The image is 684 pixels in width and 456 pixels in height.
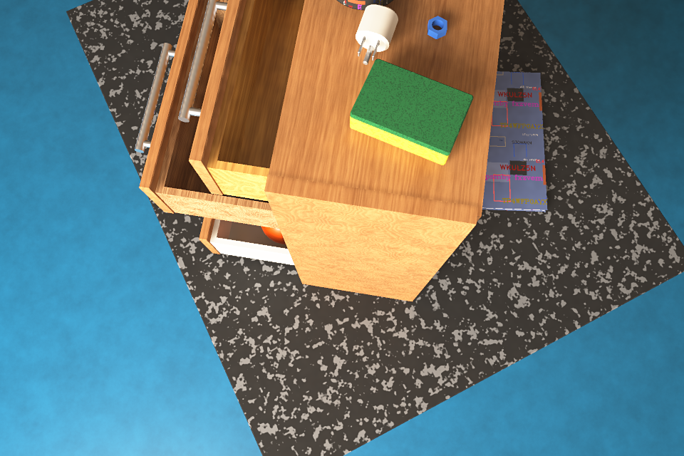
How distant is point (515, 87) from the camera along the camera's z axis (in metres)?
1.009

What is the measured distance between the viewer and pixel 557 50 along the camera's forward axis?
72.49 inches

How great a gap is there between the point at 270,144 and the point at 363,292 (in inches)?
14.66

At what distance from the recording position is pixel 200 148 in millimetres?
514

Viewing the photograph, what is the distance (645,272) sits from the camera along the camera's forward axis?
3.067 feet

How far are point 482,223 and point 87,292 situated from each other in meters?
1.185

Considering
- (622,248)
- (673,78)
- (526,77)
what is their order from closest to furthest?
(622,248) < (526,77) < (673,78)

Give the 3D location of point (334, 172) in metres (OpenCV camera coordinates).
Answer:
(-0.006, -0.047, 0.490)

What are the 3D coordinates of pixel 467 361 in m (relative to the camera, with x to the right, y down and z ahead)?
(0.192, 0.206, 0.900)

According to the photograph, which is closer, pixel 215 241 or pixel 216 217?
pixel 216 217

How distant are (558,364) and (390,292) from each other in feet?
3.047

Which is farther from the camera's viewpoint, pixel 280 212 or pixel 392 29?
pixel 280 212

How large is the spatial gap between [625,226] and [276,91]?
0.642 meters

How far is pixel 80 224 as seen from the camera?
1.699 meters

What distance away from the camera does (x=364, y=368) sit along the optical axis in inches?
35.33

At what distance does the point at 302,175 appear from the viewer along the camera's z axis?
48.9cm

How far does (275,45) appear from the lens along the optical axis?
644 mm
